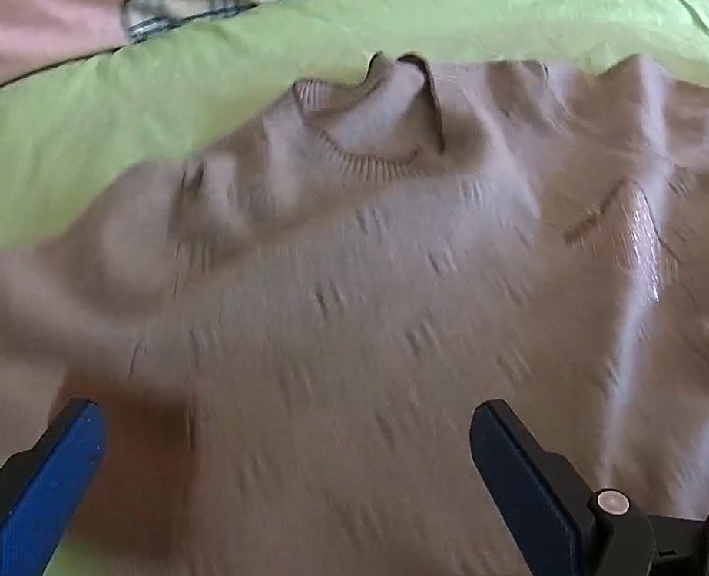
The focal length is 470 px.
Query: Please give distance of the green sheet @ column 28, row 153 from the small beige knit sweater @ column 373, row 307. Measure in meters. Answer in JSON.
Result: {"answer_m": 0.307}
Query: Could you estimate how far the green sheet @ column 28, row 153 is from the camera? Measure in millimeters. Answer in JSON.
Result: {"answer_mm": 309}
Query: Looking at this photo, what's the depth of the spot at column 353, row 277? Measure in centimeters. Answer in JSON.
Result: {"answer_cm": 24.7}
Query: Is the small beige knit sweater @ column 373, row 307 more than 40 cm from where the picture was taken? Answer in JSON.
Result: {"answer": false}
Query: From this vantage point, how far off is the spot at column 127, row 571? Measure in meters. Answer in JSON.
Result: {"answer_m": 0.150}
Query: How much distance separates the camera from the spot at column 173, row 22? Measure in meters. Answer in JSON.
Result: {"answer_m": 0.410}
